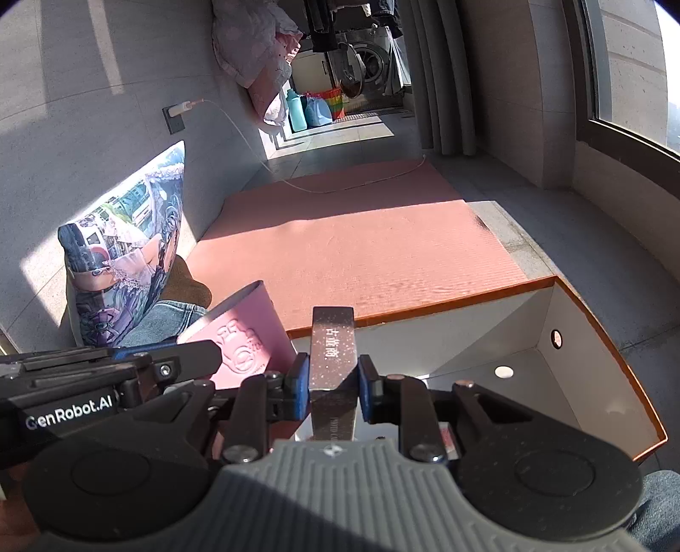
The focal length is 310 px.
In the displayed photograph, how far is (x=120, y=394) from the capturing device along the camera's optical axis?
8.2cm

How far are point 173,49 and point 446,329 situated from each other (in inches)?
44.56

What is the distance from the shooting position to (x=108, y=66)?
471 millimetres

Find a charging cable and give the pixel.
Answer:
(341, 190)

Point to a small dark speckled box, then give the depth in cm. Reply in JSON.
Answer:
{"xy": [332, 340], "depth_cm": 14.4}

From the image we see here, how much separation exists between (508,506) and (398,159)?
1233 mm

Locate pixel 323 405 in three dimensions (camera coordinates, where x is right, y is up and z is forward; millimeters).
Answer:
(-5, -49, 126)

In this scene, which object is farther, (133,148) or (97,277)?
(133,148)

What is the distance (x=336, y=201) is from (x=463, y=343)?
629 millimetres

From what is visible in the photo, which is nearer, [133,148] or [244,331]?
[244,331]

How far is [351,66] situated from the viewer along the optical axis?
2.284 metres

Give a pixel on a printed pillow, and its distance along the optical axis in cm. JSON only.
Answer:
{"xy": [123, 263], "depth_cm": 35.0}

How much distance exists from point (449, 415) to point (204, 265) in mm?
754

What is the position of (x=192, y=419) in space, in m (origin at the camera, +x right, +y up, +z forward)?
(-0.034, -0.032, 0.066)

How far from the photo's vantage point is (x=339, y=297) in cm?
53.0

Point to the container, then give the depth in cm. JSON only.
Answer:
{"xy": [595, 340], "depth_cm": 22.3}

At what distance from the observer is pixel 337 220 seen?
77.4 centimetres

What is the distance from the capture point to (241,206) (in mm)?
1020

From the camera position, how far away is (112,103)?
1.678 feet

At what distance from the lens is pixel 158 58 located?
667mm

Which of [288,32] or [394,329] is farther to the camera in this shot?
[288,32]
